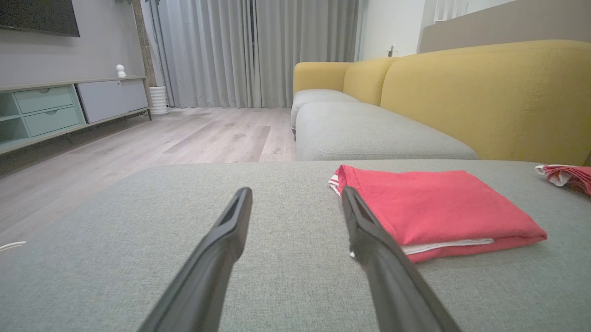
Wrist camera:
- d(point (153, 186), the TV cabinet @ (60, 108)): 1.93 meters
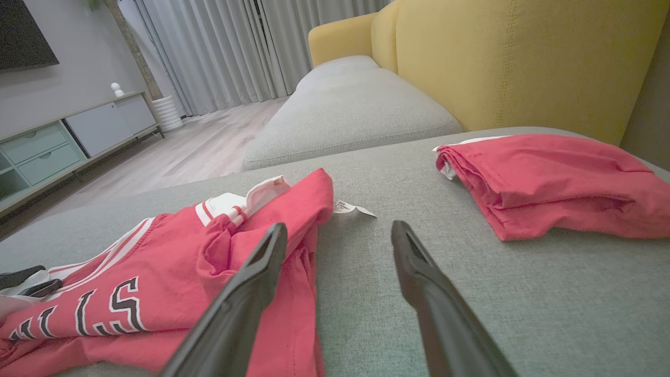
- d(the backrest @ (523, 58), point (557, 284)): 0.47 meters
